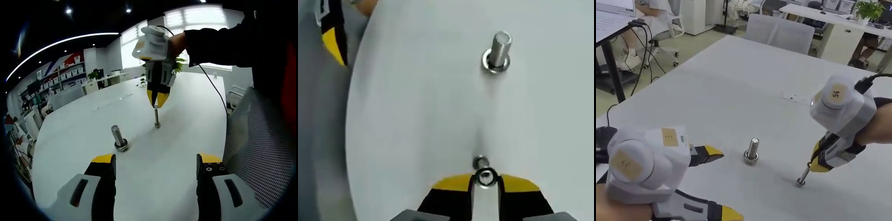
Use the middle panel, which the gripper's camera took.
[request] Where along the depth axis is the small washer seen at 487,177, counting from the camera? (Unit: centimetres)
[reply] It's about 12.7 cm away.
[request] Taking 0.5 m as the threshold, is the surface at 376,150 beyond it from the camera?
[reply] no
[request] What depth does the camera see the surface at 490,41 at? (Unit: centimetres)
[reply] 21.1 cm or so.
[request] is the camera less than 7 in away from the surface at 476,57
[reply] no
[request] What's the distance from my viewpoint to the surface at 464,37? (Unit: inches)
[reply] 8.6 in.
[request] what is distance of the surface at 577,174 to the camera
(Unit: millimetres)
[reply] That's 159 mm.
